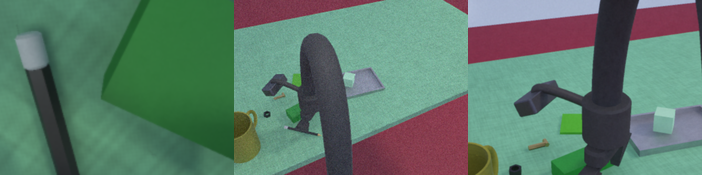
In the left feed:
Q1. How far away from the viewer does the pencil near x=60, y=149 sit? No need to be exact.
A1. Roughly 5 inches from the viewpoint.

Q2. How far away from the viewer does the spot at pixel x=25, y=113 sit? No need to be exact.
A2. Roughly 6 inches from the viewpoint.

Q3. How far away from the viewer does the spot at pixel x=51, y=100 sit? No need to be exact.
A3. Roughly 5 inches from the viewpoint.

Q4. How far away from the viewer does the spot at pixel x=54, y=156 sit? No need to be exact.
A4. Roughly 5 inches from the viewpoint.

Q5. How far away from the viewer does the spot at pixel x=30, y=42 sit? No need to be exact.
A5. Roughly 5 inches from the viewpoint.

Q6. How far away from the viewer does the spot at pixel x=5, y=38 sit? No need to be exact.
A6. Roughly 5 inches from the viewpoint.

